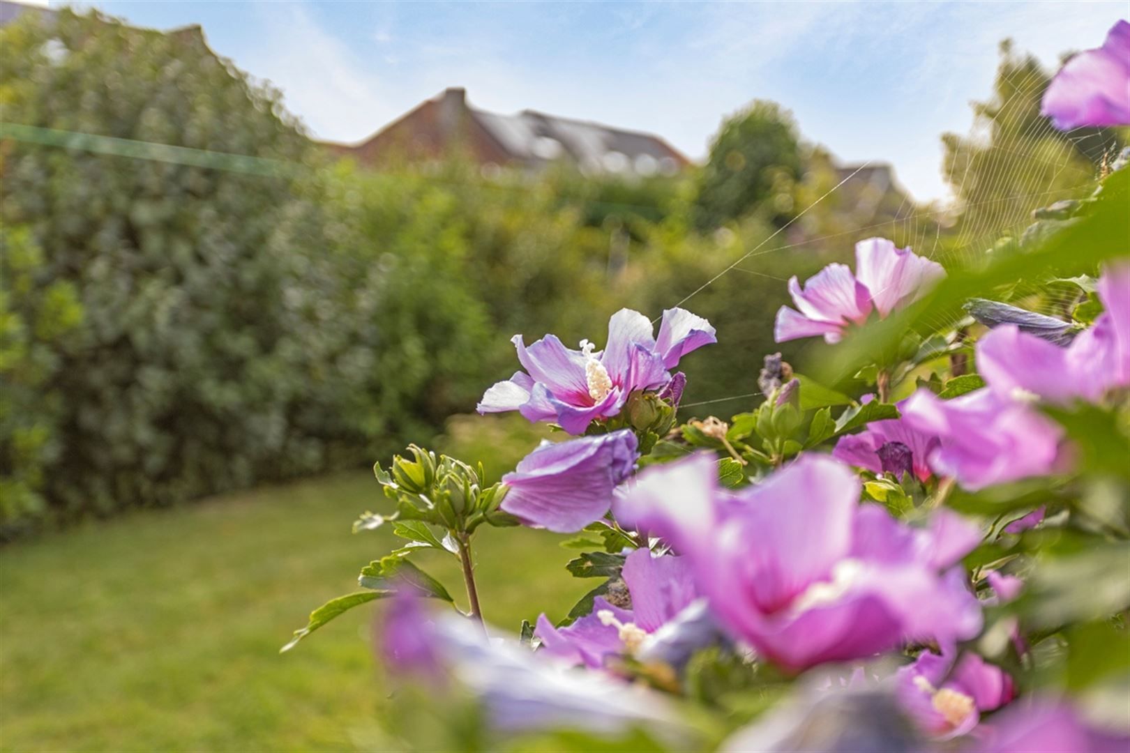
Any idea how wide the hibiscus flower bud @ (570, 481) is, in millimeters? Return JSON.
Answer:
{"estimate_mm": 29}
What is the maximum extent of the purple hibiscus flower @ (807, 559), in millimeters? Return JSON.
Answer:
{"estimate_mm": 98}
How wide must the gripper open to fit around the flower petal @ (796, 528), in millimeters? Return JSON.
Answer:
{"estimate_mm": 42}
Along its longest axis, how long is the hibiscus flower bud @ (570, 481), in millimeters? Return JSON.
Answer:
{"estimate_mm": 49}
